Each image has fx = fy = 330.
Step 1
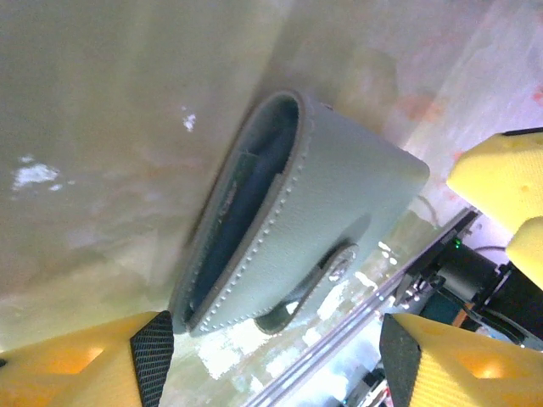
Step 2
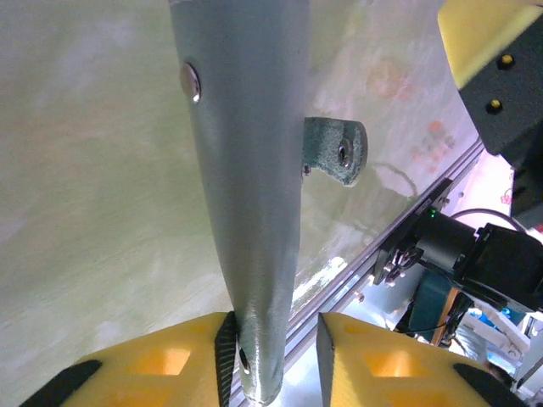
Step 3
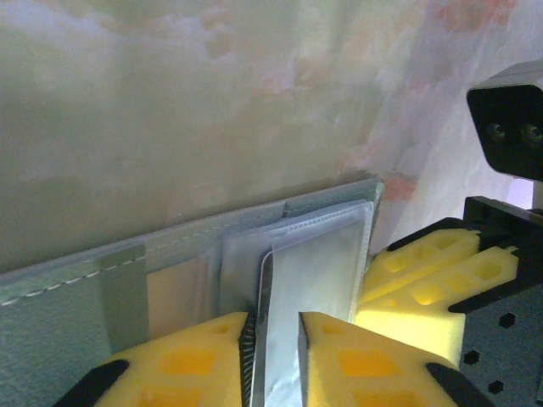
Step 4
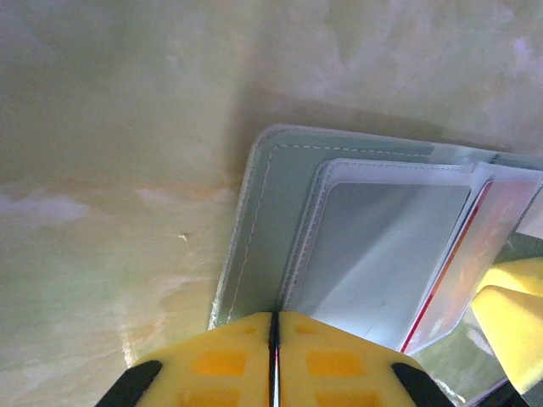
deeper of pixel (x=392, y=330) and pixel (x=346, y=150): Pixel (x=392, y=330)
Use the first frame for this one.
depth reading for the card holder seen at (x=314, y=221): 9.8 cm
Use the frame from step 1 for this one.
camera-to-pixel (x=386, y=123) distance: 13.7 cm
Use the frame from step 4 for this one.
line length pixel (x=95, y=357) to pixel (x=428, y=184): 10.0 cm
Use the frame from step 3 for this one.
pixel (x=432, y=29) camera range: 15.0 cm
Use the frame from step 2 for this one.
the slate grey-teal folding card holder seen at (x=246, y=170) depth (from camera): 7.3 cm
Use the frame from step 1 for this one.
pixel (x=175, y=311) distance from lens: 9.5 cm
